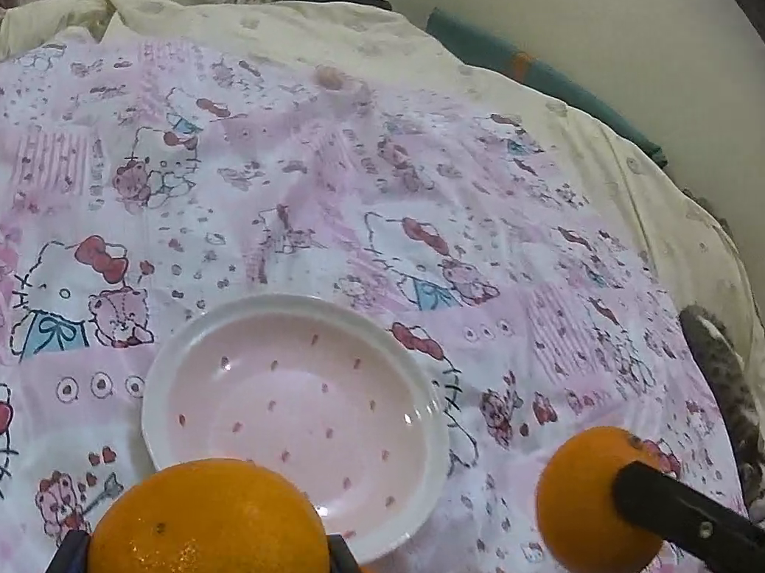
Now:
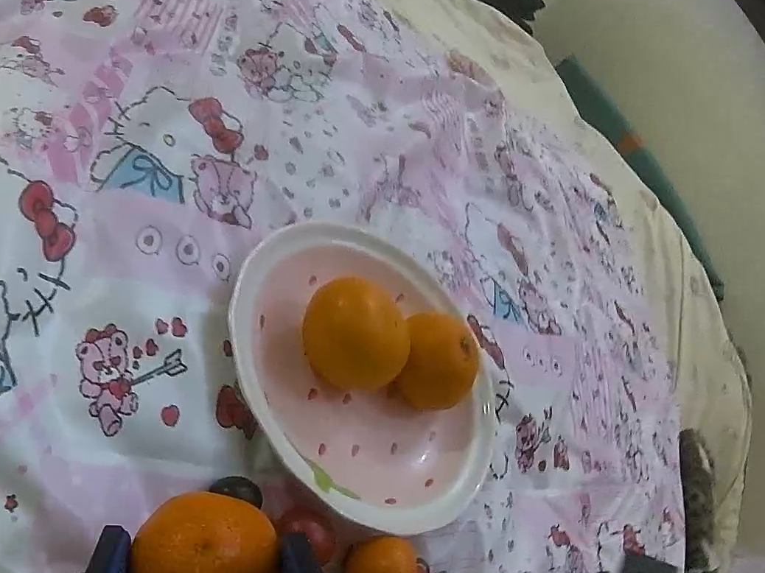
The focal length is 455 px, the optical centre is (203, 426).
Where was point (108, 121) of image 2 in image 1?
[13, 295]
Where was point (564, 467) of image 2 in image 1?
[551, 419]
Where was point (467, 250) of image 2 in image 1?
[376, 261]
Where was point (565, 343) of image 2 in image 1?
[507, 300]
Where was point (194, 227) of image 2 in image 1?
[103, 362]
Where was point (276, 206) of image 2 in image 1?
[171, 311]
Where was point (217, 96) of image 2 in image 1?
[96, 232]
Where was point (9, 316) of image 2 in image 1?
out of view
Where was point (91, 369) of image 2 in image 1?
[49, 512]
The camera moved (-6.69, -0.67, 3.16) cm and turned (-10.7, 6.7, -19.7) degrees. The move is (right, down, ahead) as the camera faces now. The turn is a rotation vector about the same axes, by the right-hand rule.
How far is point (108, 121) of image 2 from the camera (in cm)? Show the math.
Match in image 1: (13, 295)
Lens distortion: too large to triangulate
Depth by eye ≈ 24.2 cm
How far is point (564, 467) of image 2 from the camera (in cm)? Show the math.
Match in image 1: (551, 419)
Lens distortion: too large to triangulate
Depth by eye ≈ 31.2 cm
